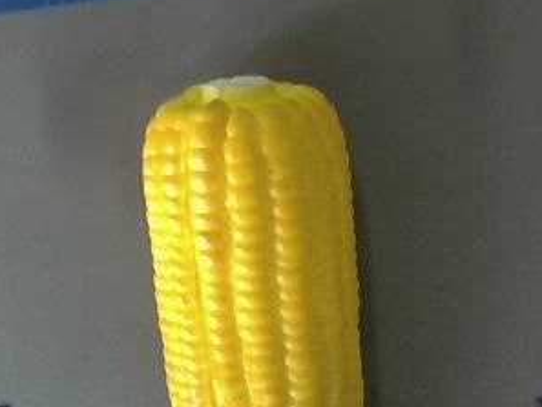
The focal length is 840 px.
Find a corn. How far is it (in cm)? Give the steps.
Position in the image: (245, 163)
Endpoints: (161, 326), (356, 312)
Span in the image = √((356 − 161)² + (326 − 312)²) = 196 px
Real span ≈ 4.8 cm
Distance = focal length × real span ÷ span in the image = 840 × 4.8 ÷ 196 = 20.6 cm
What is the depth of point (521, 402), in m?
0.243
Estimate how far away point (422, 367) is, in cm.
24.1
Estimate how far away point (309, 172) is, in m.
0.194
